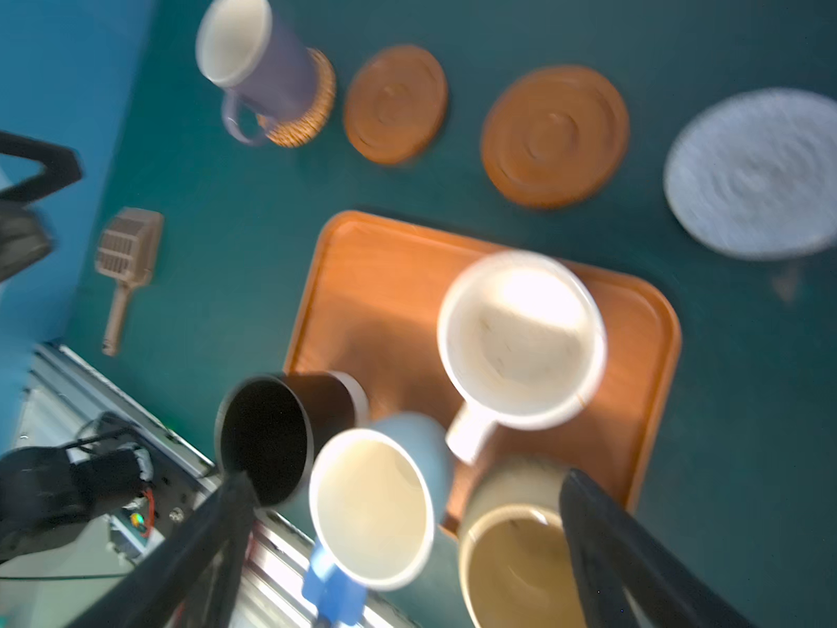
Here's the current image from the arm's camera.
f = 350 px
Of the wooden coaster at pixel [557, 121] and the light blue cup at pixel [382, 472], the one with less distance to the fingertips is the light blue cup.
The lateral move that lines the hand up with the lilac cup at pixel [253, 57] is 12.4 cm to the left.
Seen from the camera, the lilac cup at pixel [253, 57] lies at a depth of 31.4 cm.
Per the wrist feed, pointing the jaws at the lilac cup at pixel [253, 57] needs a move up.
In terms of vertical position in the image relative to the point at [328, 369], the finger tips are further down.
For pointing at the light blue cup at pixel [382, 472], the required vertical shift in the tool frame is down.
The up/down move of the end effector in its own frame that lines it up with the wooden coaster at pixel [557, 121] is 7.3 cm up.
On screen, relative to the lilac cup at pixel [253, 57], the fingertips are lower.
